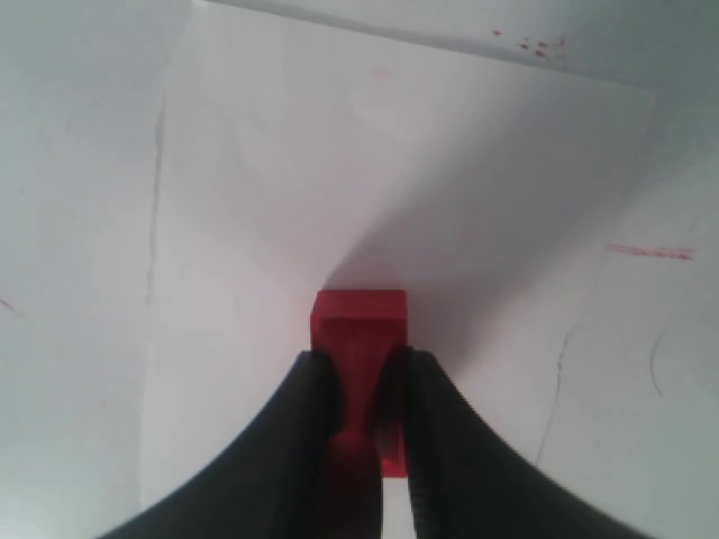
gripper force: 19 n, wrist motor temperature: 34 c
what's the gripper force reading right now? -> 19 n
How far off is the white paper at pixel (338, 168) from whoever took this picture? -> 12.6 cm.
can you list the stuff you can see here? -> red block, white sheet, dark gripper fingers, pale surface with reddish marks
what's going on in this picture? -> dark gripper fingers are reaching down around a red block that sits on a white sheet on a pale, marked surface.
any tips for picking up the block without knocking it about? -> grip its sides gently, lift straight up
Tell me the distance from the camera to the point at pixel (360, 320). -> 11.2 cm.
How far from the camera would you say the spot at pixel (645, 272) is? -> 12.8 cm.
